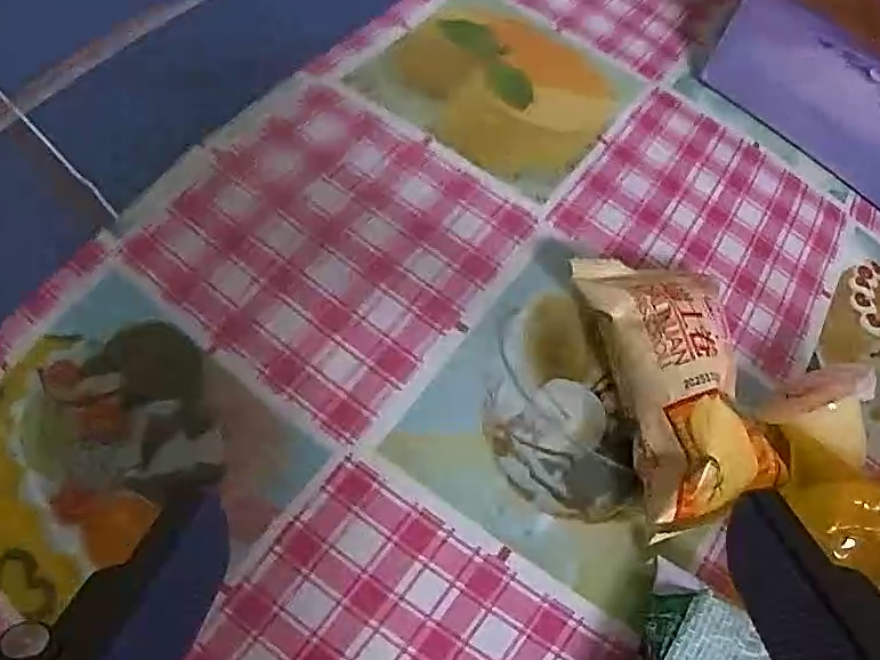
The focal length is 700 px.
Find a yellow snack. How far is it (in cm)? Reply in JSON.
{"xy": [701, 452], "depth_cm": 20.9}
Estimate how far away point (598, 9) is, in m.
0.37
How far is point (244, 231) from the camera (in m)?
0.26
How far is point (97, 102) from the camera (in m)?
0.28
